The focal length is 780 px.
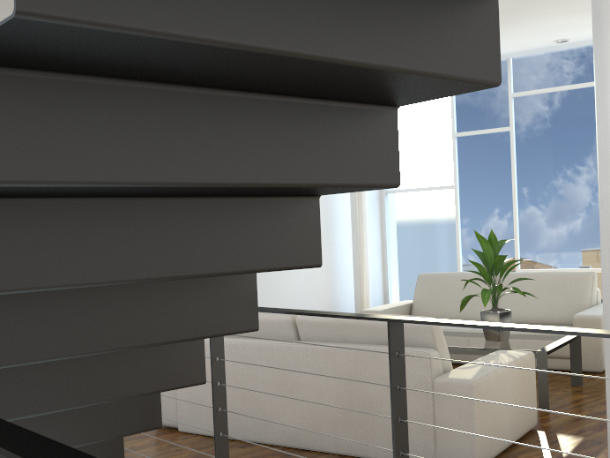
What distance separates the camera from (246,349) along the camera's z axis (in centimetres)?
340

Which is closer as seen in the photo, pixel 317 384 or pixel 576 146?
pixel 317 384

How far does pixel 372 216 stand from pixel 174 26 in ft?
22.5

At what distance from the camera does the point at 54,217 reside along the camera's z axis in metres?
1.37

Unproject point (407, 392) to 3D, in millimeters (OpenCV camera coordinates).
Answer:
(390, 623, 3001)

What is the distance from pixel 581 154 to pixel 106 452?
5636 millimetres

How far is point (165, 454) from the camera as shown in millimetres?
3257

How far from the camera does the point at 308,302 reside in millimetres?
6678

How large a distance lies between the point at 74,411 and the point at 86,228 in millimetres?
942

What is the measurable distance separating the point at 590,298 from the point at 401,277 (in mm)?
2805

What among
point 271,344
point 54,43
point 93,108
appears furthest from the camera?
point 271,344

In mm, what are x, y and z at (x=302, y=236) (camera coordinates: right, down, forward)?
(-6, 16, 1784)

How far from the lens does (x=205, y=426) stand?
11.6ft

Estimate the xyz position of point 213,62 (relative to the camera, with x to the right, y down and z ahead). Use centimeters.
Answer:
(-13, -24, 113)

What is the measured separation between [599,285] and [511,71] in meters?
2.07

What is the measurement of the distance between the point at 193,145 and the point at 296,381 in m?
2.13

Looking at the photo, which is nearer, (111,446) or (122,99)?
(122,99)

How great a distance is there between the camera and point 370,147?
1.59m

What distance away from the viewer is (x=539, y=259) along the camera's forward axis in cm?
722

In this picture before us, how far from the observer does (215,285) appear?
1.91 metres

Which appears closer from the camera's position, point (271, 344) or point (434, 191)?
point (271, 344)

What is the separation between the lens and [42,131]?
111 centimetres

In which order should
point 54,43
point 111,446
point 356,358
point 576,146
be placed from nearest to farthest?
point 54,43 → point 111,446 → point 356,358 → point 576,146
